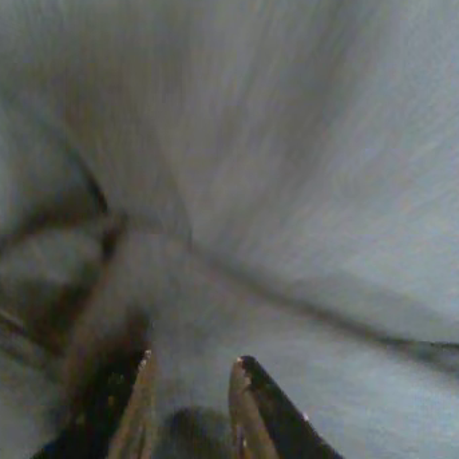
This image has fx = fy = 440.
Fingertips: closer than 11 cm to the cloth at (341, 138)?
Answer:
Yes
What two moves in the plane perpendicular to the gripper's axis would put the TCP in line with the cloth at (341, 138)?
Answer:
Right by 4.3 cm, then up by 3.8 cm
